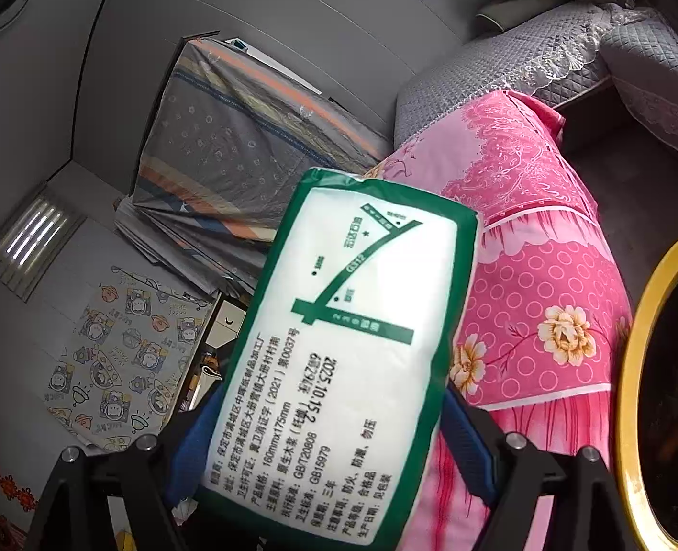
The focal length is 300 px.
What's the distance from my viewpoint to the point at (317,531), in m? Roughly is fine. Looks like 0.07 meters.
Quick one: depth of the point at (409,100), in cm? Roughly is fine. Its depth is about 126 centimeters.
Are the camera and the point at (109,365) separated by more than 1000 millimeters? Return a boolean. true
